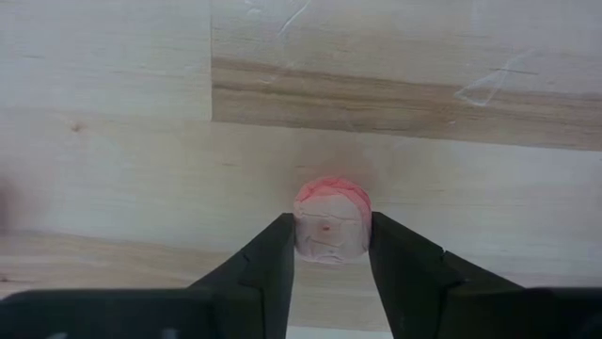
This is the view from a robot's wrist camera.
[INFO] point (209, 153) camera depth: 11.4 centimeters.
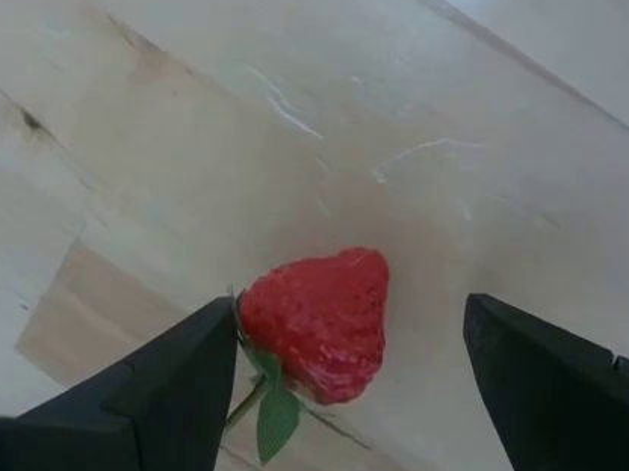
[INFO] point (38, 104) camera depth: 12.0 centimeters.
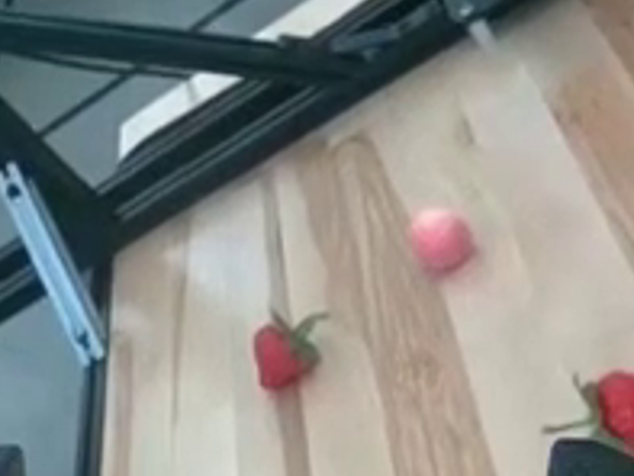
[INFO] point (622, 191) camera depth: 53.4 centimeters.
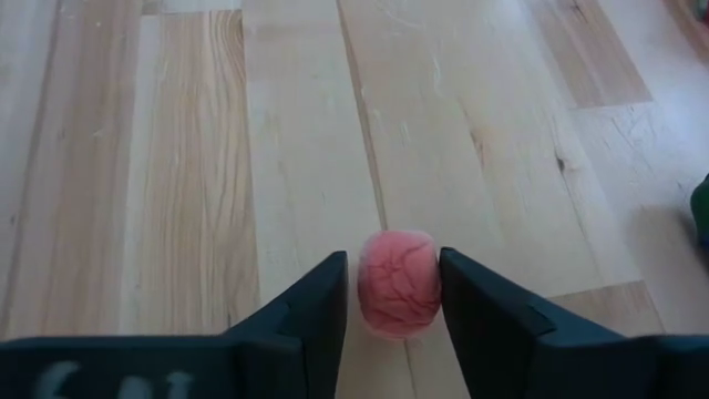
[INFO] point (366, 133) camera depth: 14.3 centimeters.
